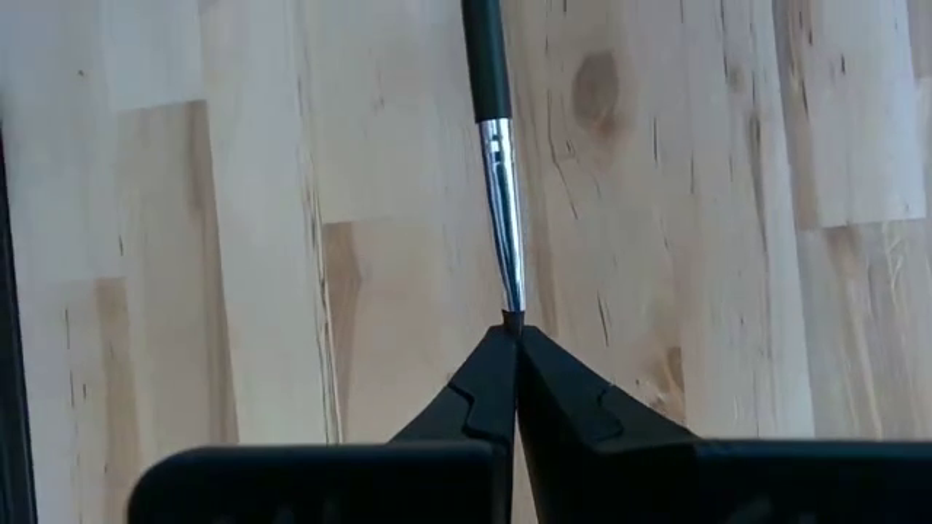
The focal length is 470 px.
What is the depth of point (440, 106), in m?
0.183
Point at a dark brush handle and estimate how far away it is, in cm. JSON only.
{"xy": [481, 41], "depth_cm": 9.9}
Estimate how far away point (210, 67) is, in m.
0.193
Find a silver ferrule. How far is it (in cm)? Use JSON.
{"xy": [497, 133], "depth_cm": 10.0}
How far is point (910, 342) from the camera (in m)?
0.166
